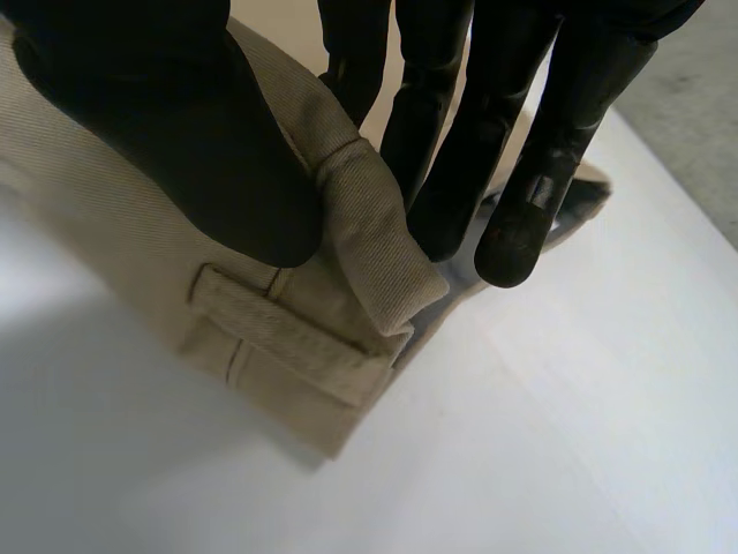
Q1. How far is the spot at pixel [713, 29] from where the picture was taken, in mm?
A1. 534

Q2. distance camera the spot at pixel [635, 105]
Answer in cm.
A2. 60.7

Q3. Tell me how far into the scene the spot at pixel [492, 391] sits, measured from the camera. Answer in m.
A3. 0.208

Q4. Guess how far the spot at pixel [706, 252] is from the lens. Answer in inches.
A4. 21.0

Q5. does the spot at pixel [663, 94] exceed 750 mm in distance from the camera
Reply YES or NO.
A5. NO

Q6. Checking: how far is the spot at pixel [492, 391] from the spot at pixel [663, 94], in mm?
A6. 576

